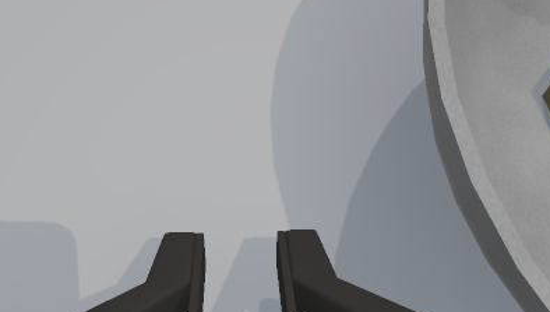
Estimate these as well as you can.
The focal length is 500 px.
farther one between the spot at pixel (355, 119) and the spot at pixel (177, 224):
The spot at pixel (355, 119).
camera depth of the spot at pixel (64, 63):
129 mm.
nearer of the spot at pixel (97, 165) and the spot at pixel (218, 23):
The spot at pixel (97, 165).
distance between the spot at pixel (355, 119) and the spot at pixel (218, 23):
47 mm.
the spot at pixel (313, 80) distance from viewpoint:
141 mm.
